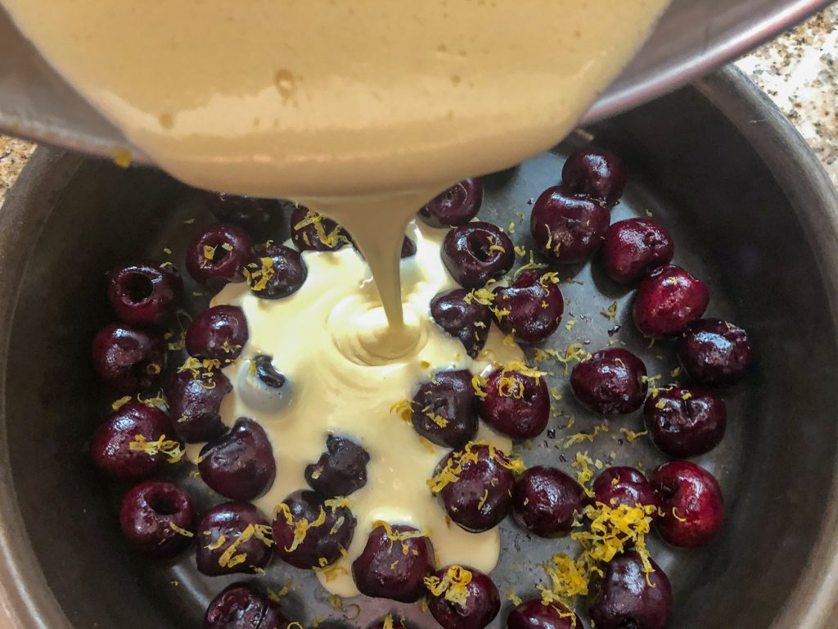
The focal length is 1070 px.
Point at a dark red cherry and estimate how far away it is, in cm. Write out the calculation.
Pixel: (475, 486)
Opposite edges: (470, 443), (480, 531)
Size in pixels = √((480 - 470)² + (531 - 443)²) = 89 px
Physical size ≈ 2.5 cm
Depth = focal length × physical size / size in pixels = 1070 × 2.5 / 89 = 30.1 cm
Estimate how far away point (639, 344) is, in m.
0.33
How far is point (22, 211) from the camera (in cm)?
29.0
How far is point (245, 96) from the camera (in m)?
0.20
